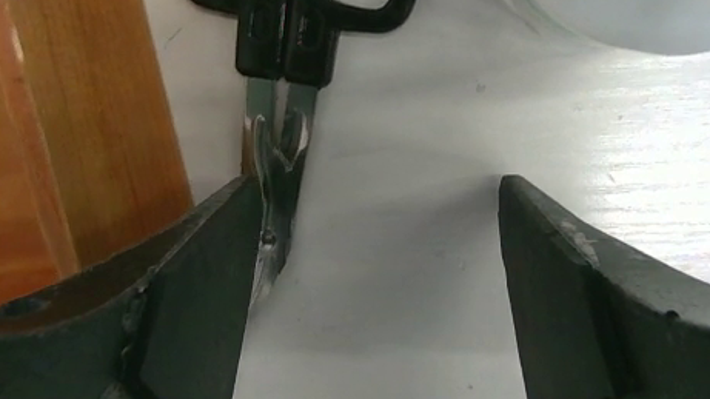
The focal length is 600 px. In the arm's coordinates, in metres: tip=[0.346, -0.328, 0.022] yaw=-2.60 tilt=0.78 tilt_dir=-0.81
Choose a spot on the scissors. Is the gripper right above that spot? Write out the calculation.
Scissors: pixel (290, 19)
Spot straight below the gripper: (383, 182)
Gap right in the picture: about -0.023 m
Gap up in the picture: about 0.042 m
Picture right, in the arm's axes = (cos(yaw), sin(yaw)) = (cos(-2.60), sin(-2.60)) = (-0.857, -0.516)
Picture up, in the arm's axes = (-sin(yaw), cos(yaw)) = (0.516, -0.857)
Move = gap right * picture right + gap up * picture up = -0.023 * (-0.857, -0.516) + 0.042 * (0.516, -0.857) = (0.041, -0.024) m
New position = tip + move = (0.346, -0.328) + (0.041, -0.024) = (0.387, -0.352) m
Distance to move = sqrt(0.041^2 + (-0.024)^2) = 0.048 m
Lined up (within 0.02 m)? 0.048 >= 0.02, so no
